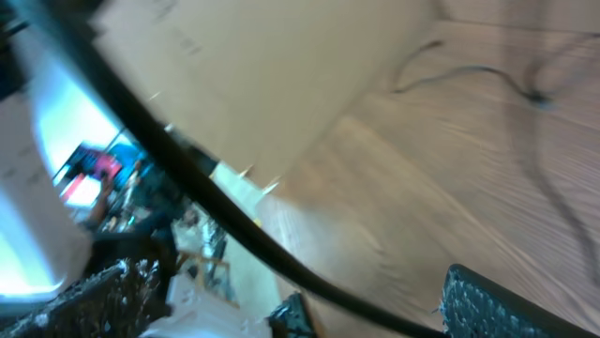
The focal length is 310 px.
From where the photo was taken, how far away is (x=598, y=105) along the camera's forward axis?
47.1cm

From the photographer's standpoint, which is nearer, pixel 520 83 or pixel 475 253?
pixel 475 253

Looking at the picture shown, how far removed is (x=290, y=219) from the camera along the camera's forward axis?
0.835 m

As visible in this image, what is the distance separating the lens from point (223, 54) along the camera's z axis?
2.548 feet

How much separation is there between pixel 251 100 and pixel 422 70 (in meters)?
0.468

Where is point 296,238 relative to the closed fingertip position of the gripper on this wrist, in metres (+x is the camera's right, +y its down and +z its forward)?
(-0.001, 0.144, 0.681)

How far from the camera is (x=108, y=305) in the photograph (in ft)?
0.246

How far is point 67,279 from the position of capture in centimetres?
27.7

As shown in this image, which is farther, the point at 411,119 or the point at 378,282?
the point at 411,119

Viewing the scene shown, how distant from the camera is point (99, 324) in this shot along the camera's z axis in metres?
0.073

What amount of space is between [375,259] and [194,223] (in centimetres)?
275.5

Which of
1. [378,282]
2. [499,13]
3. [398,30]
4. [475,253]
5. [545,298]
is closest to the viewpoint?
[545,298]

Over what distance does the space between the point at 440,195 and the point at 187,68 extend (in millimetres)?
655

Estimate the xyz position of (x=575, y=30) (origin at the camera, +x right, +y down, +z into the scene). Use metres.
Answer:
(0.518, -0.255, 0.563)

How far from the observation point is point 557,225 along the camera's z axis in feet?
1.378

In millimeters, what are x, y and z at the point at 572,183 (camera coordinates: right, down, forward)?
(398, 23, 436)

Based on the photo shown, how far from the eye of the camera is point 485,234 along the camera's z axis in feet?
1.570

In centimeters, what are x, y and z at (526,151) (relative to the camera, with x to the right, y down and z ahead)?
(38.4, -2.6, 50.5)

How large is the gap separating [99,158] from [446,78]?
110.07 inches

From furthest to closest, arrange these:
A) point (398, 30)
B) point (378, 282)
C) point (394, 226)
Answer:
point (398, 30), point (394, 226), point (378, 282)

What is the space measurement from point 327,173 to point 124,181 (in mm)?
2502

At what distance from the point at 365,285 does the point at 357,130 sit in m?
0.434

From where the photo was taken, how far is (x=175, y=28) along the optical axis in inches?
28.31

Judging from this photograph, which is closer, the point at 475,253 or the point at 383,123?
the point at 475,253

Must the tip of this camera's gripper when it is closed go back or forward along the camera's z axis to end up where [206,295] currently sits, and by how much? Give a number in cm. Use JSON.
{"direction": "forward", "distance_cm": 28.4}

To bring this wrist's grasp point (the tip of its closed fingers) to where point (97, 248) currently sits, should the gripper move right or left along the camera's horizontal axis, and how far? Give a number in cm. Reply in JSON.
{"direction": "left", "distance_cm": 21.0}

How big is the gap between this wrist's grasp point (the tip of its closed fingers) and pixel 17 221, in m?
0.246
